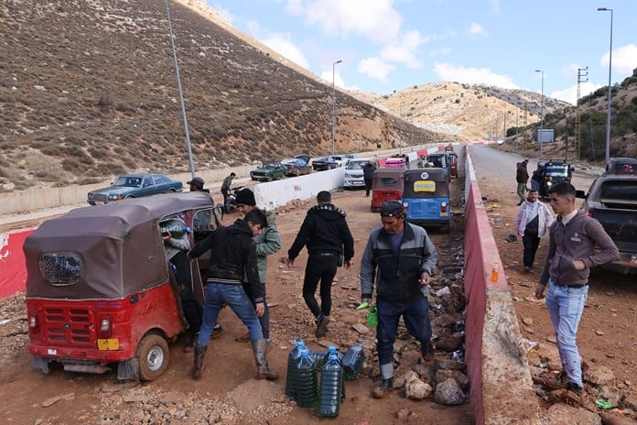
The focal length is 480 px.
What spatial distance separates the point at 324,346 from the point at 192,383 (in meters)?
1.69

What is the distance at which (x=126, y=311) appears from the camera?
16.0 feet

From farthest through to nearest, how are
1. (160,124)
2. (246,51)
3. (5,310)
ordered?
(246,51) → (160,124) → (5,310)

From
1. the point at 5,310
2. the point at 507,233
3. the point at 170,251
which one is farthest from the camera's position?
the point at 507,233

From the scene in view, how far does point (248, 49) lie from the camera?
7856cm

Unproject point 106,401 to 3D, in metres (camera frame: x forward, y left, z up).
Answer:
(4.90, 2.15, -1.92)

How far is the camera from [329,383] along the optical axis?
179 inches

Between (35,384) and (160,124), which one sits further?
(160,124)

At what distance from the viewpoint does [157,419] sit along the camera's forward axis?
15.2ft

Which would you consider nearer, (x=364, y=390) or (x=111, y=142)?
(x=364, y=390)

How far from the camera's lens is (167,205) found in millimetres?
5965

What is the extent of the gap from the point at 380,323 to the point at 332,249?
163 cm

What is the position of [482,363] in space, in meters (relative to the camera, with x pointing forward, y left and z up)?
(3.97, -1.35, -1.24)

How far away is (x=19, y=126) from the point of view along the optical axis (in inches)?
1205

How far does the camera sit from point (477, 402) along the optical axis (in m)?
3.98

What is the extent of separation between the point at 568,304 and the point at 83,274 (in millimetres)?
4676

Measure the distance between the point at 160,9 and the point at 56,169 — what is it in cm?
5287

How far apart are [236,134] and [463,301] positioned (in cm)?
4152

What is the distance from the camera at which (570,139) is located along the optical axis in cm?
5622

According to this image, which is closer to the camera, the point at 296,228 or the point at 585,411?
the point at 585,411

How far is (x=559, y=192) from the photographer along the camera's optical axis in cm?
447

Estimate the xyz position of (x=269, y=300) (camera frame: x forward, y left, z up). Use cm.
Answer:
(805, 82, -148)

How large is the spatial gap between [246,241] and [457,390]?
8.23ft
